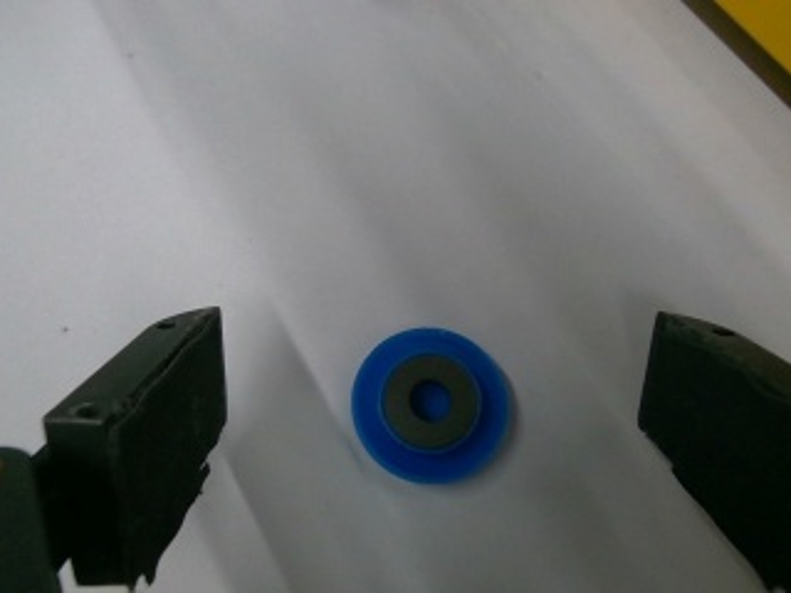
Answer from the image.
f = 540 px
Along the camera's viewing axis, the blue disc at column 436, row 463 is 3.8in out.
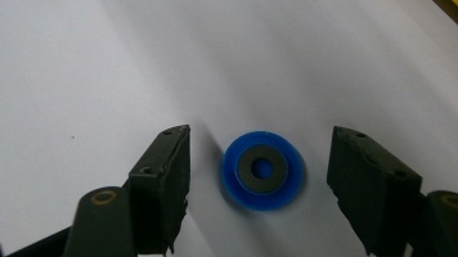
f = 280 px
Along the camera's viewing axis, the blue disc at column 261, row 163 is 4.1in out.
